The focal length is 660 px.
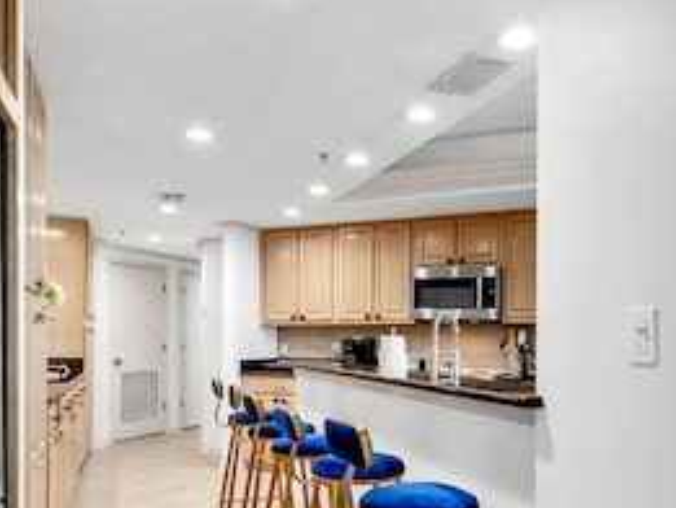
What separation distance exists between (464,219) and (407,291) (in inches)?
32.3

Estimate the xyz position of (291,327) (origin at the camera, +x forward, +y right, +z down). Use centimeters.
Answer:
(698, -46, 83)

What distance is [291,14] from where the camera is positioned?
2524mm

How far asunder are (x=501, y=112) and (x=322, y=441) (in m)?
2.73

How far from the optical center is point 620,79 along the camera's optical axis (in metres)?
1.45

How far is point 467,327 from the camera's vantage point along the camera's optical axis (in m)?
5.87

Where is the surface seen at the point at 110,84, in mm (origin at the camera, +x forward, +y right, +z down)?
(3225, -1003, -723)

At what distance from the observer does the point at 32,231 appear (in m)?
2.48

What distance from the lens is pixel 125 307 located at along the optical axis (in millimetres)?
8283

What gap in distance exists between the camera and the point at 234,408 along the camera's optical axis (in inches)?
155

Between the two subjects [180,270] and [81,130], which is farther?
[180,270]

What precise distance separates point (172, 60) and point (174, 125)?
0.86 m

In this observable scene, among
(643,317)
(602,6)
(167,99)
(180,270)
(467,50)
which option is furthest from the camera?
(180,270)

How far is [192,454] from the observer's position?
7028 mm

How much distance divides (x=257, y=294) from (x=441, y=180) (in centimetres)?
256

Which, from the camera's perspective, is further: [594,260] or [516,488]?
[516,488]

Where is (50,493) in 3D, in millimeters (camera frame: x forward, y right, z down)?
(3547, -1547, 1322)

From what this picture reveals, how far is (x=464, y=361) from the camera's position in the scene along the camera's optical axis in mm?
6050

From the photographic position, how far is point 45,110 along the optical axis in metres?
3.45

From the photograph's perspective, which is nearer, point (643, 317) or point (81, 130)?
point (643, 317)

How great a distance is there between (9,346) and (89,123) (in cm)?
240

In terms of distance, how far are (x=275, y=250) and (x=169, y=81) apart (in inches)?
148

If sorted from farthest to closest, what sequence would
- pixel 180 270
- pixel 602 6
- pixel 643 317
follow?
pixel 180 270 > pixel 602 6 > pixel 643 317
